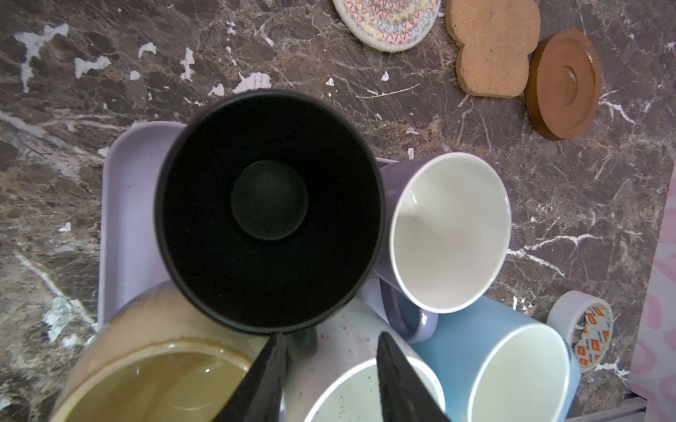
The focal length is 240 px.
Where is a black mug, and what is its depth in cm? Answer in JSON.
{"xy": [271, 220], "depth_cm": 18.5}
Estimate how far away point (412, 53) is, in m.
0.217
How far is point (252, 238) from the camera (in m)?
0.177
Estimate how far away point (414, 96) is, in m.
0.221
